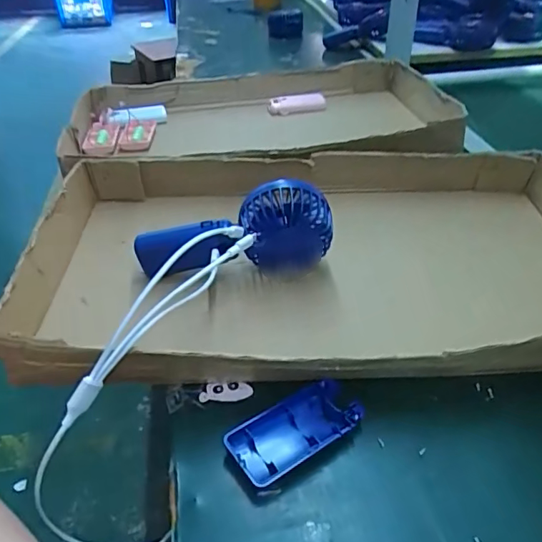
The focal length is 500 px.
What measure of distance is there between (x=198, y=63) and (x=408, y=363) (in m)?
0.894

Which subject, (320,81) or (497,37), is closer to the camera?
(320,81)

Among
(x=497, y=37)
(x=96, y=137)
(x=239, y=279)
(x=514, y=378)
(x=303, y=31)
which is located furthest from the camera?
(x=303, y=31)

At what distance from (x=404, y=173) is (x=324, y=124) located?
11.36 inches

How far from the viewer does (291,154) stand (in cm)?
59.0

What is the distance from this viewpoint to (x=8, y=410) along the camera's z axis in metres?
1.263

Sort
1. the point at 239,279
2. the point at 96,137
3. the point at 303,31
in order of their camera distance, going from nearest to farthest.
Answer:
the point at 239,279, the point at 96,137, the point at 303,31

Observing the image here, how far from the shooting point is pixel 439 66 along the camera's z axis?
1.025m

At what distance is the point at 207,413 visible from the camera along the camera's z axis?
377 millimetres

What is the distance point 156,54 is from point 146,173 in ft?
5.053

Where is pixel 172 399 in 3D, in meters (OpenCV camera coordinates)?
(-0.075, 0.097, 0.381)

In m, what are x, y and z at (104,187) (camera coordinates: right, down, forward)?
(-0.192, -0.096, 0.578)

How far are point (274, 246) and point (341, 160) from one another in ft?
0.569

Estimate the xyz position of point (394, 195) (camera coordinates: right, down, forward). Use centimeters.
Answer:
(15.1, -9.2, 61.5)

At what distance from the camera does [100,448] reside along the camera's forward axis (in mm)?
1162

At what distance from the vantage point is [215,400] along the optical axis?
38.5 centimetres

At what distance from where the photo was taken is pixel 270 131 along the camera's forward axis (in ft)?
2.706

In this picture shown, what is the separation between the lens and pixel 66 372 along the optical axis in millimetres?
373

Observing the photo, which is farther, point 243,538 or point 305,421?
point 305,421

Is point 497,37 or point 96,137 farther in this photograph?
point 497,37

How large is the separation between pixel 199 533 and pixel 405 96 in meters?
0.743

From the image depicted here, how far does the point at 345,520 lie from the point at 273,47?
1.190 meters

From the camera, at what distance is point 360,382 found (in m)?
0.377
